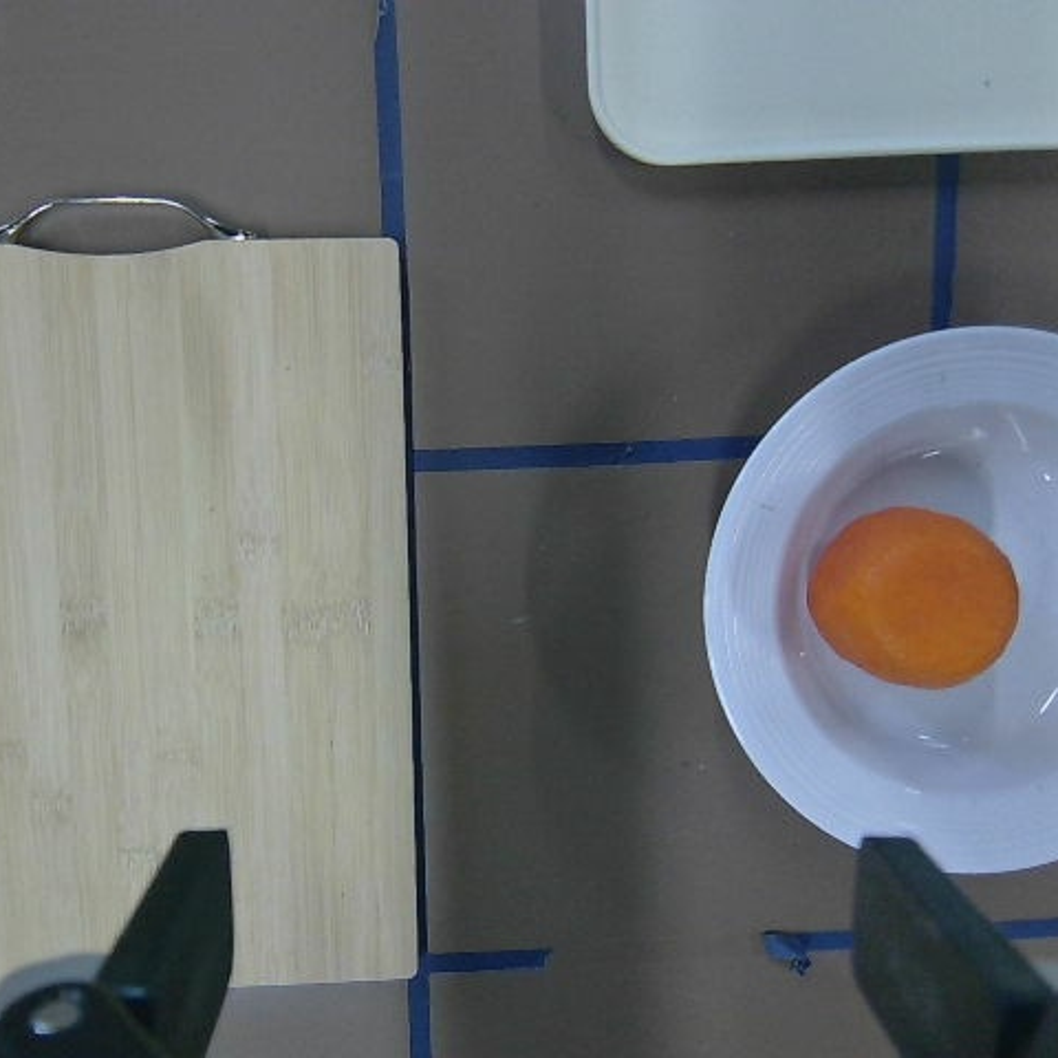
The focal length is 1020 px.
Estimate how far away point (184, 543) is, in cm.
43.8
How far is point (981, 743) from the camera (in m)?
0.472
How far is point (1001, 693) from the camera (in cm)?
47.2
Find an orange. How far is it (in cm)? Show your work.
Position in the image: (911, 594)
Edges: (876, 675), (955, 518)
Apparent size = √((955 - 876)² + (675 - 518)²) = 176 px
Real size ≈ 7.2 cm
Distance from the camera = focal length · real size / apparent size = 1020 · 7.2 / 176 = 41.7 cm
